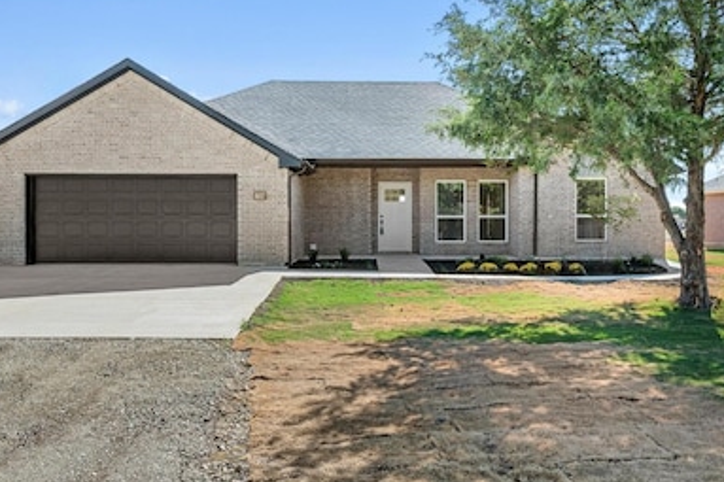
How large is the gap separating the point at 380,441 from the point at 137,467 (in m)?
1.58

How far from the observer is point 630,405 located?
18.0 feet

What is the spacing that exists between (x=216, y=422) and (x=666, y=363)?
469 centimetres

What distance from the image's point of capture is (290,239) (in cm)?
1742

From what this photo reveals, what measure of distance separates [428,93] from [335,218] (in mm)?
6153

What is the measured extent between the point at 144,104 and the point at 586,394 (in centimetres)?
1429

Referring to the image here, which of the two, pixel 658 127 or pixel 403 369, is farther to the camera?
pixel 658 127

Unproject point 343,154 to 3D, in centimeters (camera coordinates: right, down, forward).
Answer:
(-52, -244, 1906)

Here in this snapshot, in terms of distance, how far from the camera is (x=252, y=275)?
15233 mm

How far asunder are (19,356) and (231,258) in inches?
400

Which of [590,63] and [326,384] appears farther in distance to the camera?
[590,63]

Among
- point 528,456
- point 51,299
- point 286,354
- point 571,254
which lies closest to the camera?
point 528,456

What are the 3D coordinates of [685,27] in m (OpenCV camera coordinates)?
(4.45, -2.94, 9.21)

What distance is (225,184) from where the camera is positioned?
57.1ft

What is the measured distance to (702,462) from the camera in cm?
419

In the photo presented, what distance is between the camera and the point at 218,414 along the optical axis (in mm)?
5340

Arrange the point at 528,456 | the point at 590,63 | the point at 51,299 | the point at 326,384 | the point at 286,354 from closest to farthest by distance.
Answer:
1. the point at 528,456
2. the point at 326,384
3. the point at 286,354
4. the point at 590,63
5. the point at 51,299

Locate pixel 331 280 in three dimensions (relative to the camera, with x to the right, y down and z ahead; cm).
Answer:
(-63, 84, 1443)

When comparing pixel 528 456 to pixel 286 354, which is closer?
pixel 528 456

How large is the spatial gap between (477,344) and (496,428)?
3.12 metres

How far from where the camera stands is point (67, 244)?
17.7 metres

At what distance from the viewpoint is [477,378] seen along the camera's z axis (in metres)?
6.41

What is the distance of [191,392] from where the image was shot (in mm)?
5988
